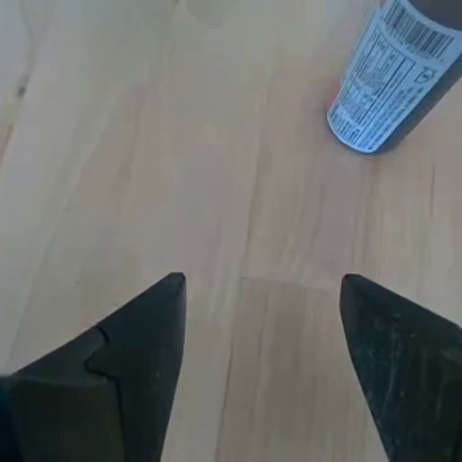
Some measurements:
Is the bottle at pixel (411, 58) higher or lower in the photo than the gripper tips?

In the photo, the bottle at pixel (411, 58) appears higher than the gripper tips.

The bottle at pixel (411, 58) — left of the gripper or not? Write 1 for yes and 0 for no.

0

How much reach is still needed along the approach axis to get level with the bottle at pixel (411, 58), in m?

0.028 metres ahead.

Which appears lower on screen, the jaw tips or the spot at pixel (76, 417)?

In the picture, the spot at pixel (76, 417) appears lower than the jaw tips.

